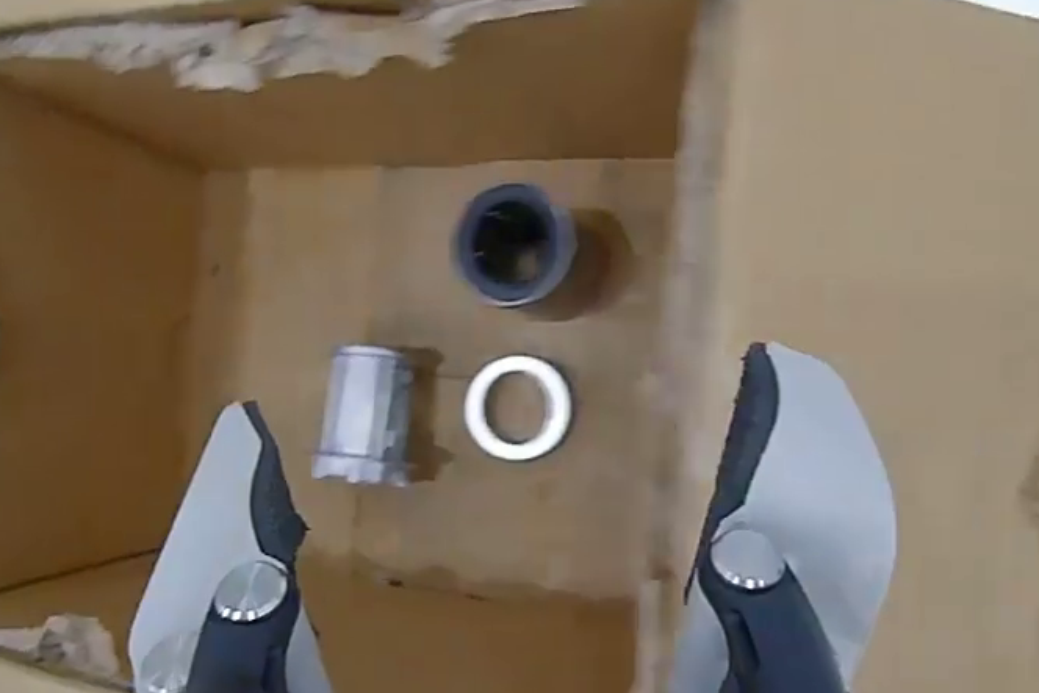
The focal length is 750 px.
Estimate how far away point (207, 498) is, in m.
0.104
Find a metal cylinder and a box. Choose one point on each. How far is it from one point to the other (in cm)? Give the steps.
Metal cylinder: pixel (366, 424), depth ≈ 35.7 cm
Box: pixel (255, 7), depth ≈ 24.1 cm
Difference across the image ≈ 14.3 cm
Depth difference = 35.7 - 24.1 = 11.6 cm
Distance = sqrt(difference across the image^2 + depth difference^2) = sqrt(14.3^2 + 11.6^2) = 18.4 cm
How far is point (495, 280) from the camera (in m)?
0.304
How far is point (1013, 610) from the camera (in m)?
0.208
